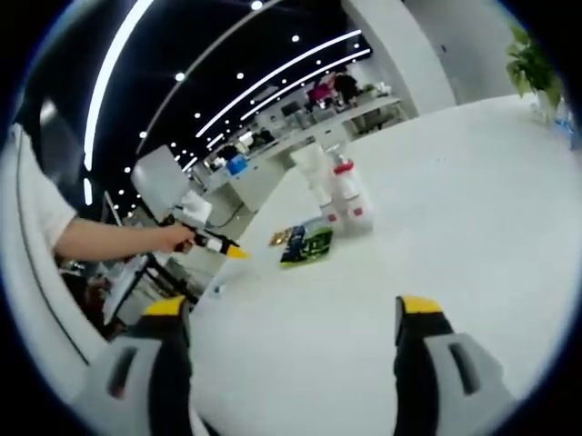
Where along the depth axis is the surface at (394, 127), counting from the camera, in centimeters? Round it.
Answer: About 79 cm from the camera.
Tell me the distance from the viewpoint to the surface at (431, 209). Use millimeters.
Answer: Looks like 278 mm.
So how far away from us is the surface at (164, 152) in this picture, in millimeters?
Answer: Roughly 3851 mm.
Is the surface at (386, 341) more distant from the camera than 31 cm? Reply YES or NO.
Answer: NO
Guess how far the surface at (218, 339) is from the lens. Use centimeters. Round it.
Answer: It's 29 cm away.
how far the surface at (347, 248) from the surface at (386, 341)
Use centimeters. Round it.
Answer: They're about 19 cm apart.
